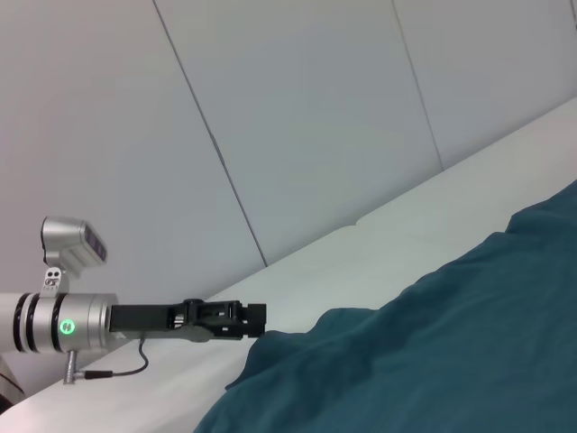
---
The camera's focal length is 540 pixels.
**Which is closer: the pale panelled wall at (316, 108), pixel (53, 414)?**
pixel (53, 414)

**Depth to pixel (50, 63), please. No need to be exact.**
around 74 cm

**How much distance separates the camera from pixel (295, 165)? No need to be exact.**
around 90 cm

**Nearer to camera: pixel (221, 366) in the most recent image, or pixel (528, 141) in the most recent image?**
pixel (221, 366) in the most recent image

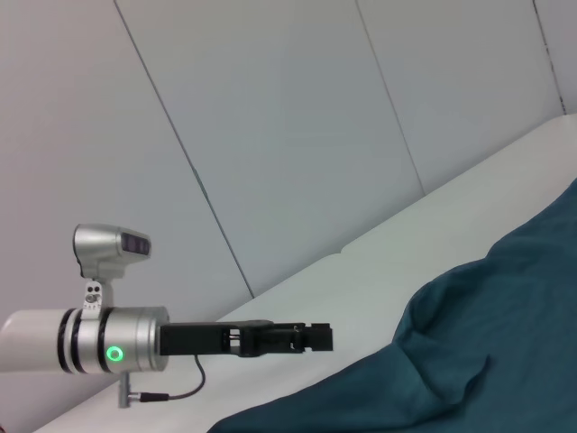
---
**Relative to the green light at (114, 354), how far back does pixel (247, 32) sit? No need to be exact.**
around 39 cm

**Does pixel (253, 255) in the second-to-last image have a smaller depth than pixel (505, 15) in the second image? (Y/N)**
Y

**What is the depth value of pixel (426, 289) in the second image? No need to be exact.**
around 57 cm

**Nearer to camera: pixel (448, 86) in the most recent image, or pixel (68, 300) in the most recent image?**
pixel (68, 300) in the most recent image

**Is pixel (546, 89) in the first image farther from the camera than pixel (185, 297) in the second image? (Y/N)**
Y

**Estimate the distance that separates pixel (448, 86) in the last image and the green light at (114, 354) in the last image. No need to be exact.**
around 80 cm

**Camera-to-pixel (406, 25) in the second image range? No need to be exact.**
around 98 cm

